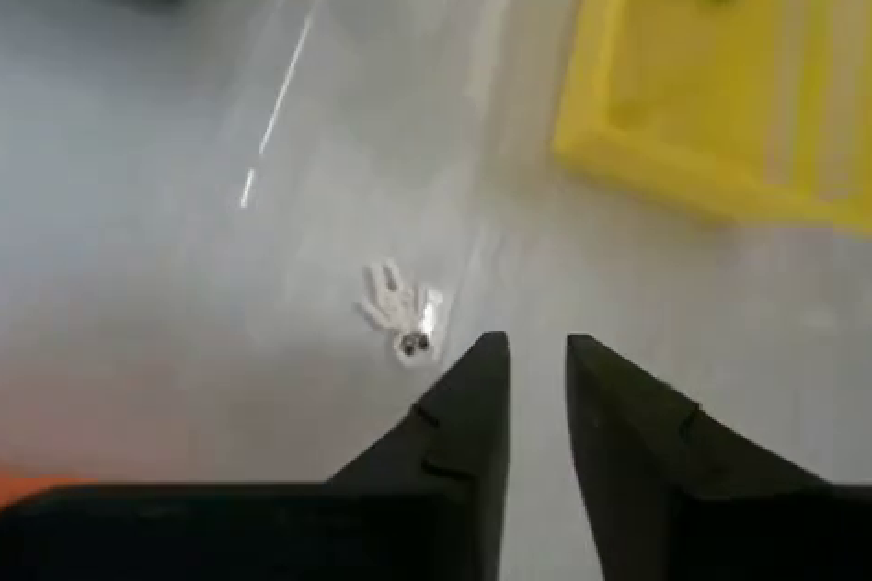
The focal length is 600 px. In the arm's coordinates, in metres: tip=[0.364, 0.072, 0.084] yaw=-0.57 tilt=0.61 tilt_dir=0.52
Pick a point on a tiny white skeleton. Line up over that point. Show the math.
Tiny white skeleton: at (400, 306)
Spot straight below the gripper: (431, 364)
Error right in the image ≈ -0.011 m
Error up in the image ≈ 0.019 m
Image right, in the arm's axes = (cos(yaw), sin(yaw)) = (cos(-0.57), sin(-0.57)) = (0.842, -0.540)
Image up, in the arm's axes = (-sin(yaw), cos(yaw)) = (0.540, 0.842)
Move = error right × image right + error up × image up = -0.011 × (0.842, -0.540) + 0.019 × (0.540, 0.842) = (0.001, 0.022) m
Goal = tip + move = (0.364, 0.072) + (0.001, 0.022) = (0.365, 0.094) m
Distance to move = √(0.001² + 0.022²) = 0.022 m
Lined up to begin with (within 0.02 m)? 0.022 ≥ 0.02, so no
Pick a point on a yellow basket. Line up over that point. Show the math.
Yellow basket: at (727, 113)
Spot straight below the gripper: (431, 364)
Error right in the image ≈ 0.122 m
Error up in the image ≈ 0.103 m
Image right, in the arm's axes = (cos(yaw), sin(yaw)) = (cos(-0.57), sin(-0.57)) = (0.842, -0.540)
Image up, in the arm's axes = (-sin(yaw), cos(yaw)) = (0.540, 0.842)
Move = error right × image right + error up × image up = 0.122 × (0.842, -0.540) + 0.103 × (0.540, 0.842) = (0.158, 0.021) m
Goal = tip + move = (0.364, 0.072) + (0.158, 0.021) = (0.522, 0.093) m
Distance to move = √(0.158² + 0.021²) = 0.159 m
Lined up to begin with (within 0.02 m)? 0.159 ≥ 0.02, so no
